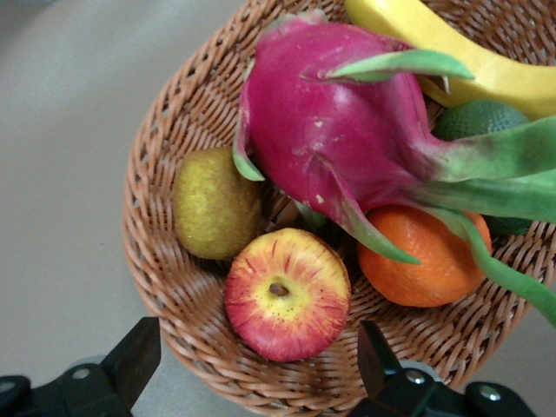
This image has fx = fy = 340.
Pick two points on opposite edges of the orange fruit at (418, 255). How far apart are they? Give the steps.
Actual size ≈ 5.4 cm
Opposite edges: (384, 297), (444, 225)
Apparent size = √((444 − 384)² + (297 − 225)²) = 94 px
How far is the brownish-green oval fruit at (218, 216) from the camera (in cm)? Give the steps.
Actual size ≈ 6.3 cm
Opposite edges: (212, 149), (222, 259)
Apparent size = √((222 − 212)² + (259 − 149)²) = 110 px
Distance = focal length × actual size ÷ apparent size = 340 × 6.3 ÷ 110 = 19.5 cm
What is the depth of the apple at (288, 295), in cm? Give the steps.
Actual size ≈ 6.6 cm
Opposite edges: (243, 250), (333, 340)
Apparent size = √((333 − 243)² + (340 − 250)²) = 127 px
Distance = focal length × actual size ÷ apparent size = 340 × 6.6 ÷ 127 = 17.7 cm
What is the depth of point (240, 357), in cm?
18.6
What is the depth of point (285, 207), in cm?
24.3
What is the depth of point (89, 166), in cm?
25.9
